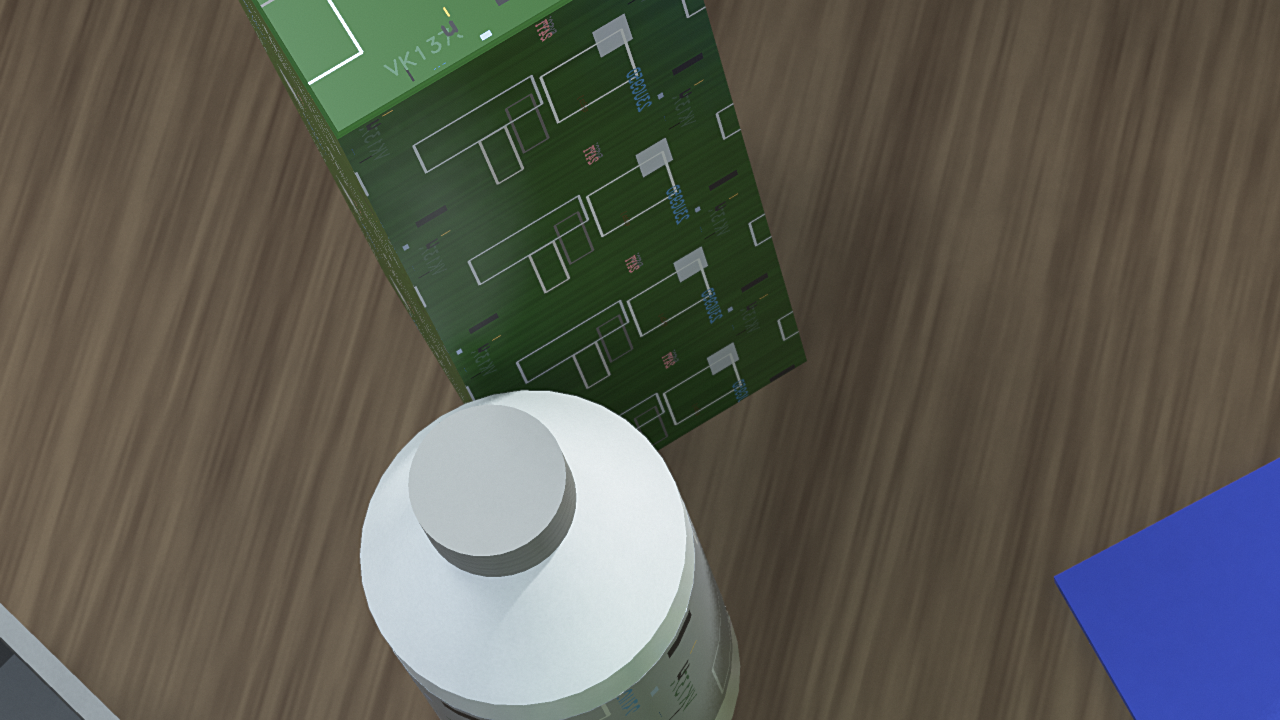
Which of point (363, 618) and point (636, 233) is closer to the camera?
point (636, 233)

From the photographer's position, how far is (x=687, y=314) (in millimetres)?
841

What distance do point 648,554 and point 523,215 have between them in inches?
2.85

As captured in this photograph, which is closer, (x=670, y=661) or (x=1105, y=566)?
(x=670, y=661)

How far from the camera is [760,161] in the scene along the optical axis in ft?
3.01

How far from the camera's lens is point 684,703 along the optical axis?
83.0cm

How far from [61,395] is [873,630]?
194mm

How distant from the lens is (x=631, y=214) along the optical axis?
0.79 m

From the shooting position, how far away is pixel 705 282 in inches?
32.75

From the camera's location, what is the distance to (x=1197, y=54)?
0.91 meters

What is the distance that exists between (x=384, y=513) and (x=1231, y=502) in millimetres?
193

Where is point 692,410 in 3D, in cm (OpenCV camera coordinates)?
(1.1, 1.1, 88.6)

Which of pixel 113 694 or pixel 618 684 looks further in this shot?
pixel 113 694

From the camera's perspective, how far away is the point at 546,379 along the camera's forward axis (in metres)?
0.83

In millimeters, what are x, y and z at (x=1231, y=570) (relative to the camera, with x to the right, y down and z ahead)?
(126, 45, 864)

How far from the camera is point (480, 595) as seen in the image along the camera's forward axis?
771 millimetres

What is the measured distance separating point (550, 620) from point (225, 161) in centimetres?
20.4
